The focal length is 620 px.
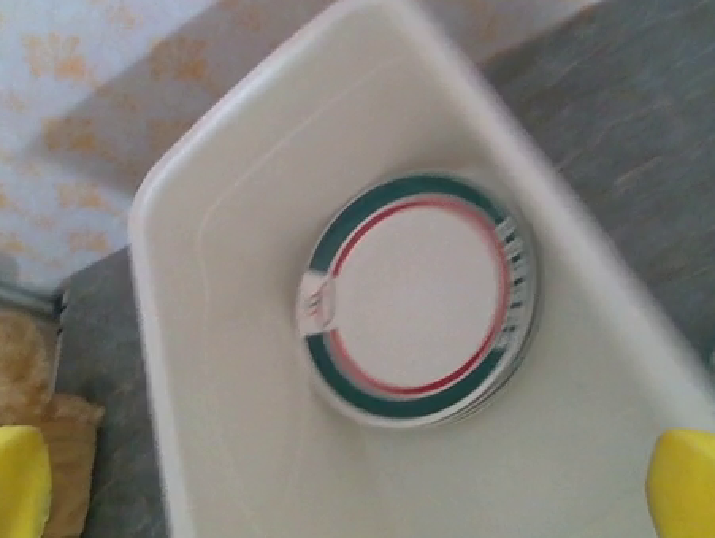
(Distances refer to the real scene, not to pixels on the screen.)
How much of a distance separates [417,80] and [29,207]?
0.464 m

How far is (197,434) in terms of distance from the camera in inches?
13.00

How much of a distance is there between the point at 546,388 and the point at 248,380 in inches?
7.34

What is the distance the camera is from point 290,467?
0.374 metres

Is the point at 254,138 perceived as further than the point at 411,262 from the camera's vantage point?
No

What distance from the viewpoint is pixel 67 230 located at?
27.11 inches

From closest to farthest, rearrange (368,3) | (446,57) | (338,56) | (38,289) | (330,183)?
(446,57) → (368,3) → (338,56) → (330,183) → (38,289)

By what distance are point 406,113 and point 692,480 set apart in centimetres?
36.3

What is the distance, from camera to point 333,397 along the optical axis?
0.437 metres

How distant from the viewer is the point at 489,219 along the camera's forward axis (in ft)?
1.384

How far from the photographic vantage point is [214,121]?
15.42 inches

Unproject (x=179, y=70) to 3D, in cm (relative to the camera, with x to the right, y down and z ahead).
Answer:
(-14.6, -16.3, 49.6)

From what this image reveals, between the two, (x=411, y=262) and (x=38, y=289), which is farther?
(x=38, y=289)

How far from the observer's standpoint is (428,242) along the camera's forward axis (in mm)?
449

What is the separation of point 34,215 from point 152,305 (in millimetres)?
377

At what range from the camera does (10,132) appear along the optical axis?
539 millimetres

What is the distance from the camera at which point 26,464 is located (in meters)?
0.089

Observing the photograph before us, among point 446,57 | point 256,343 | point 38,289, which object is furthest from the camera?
point 38,289

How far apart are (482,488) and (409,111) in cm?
24.9

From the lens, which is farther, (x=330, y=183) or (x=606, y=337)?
(x=330, y=183)

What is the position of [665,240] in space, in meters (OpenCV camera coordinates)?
(0.192, -0.018, 0.388)

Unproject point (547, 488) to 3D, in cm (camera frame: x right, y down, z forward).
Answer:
(11.3, 12.9, 37.7)

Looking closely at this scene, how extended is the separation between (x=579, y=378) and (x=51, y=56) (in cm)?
45.0
